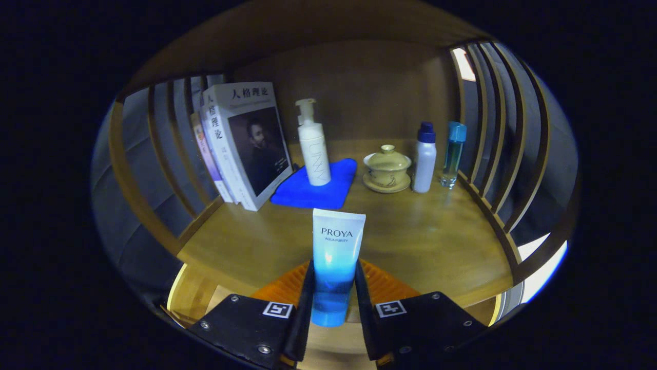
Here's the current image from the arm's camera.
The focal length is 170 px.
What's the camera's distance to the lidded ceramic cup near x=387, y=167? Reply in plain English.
I'd estimate 0.240 metres.
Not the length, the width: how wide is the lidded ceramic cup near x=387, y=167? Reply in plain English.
That'd be about 0.064 metres.
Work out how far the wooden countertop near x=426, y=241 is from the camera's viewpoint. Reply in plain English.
Roughly 0.178 metres from the viewpoint.
